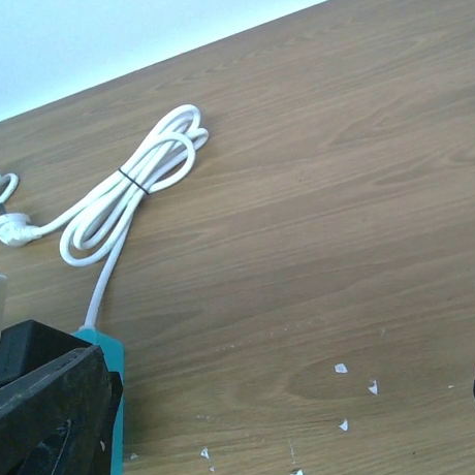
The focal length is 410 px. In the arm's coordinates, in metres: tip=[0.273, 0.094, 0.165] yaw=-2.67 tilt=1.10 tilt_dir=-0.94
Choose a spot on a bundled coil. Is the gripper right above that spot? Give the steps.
Bundled coil: at (130, 195)
Spot straight below the gripper: (378, 453)
Gap right in the image ~ -0.188 m
Gap up in the image ~ 0.206 m
Image right, in the arm's axes = (cos(yaw), sin(yaw)) = (cos(-2.67), sin(-2.67)) = (-0.891, -0.454)
Image up, in the arm's axes = (-sin(yaw), cos(yaw)) = (0.454, -0.891)
Move = gap right * image right + gap up * image up = -0.188 * (-0.891, -0.454) + 0.206 * (0.454, -0.891) = (0.261, -0.098) m
Target = tip + move = (0.273, 0.094) + (0.261, -0.098) = (0.534, -0.004) m
Length of the move = sqrt(0.261**2 + (-0.098)**2) = 0.279 m
Lined up (within 0.02 m)? 0.279 >= 0.02, so no
